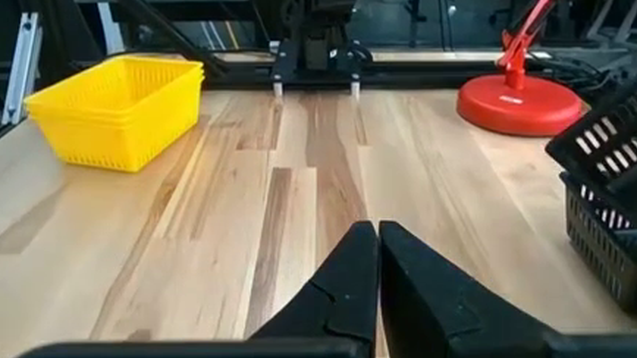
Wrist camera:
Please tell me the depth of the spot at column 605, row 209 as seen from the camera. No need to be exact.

Looks like 34 cm.

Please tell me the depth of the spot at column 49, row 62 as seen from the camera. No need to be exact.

Looks like 65 cm.

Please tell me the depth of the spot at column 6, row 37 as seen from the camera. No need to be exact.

Looks like 240 cm.

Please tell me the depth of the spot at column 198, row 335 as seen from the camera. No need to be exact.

Looks like 30 cm.

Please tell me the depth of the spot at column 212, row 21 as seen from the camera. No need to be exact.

Looks like 102 cm.

